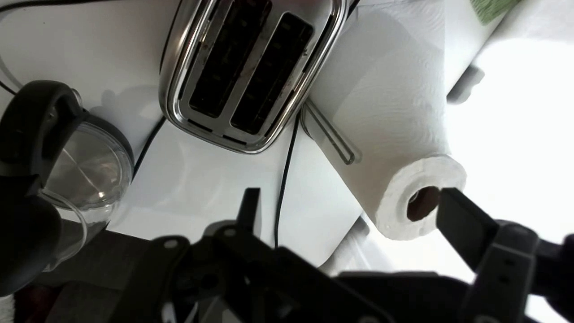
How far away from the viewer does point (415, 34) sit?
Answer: 54.6 cm.
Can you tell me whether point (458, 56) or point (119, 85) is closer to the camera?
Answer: Point (119, 85).
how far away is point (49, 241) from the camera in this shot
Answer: 31.3 cm.
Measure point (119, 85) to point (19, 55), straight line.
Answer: 12.8 cm.
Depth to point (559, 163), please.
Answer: 70.6 cm.
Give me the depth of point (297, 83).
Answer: 37.3 cm.
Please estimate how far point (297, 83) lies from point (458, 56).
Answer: 41.1 cm.
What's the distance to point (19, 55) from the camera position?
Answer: 45.9 cm.
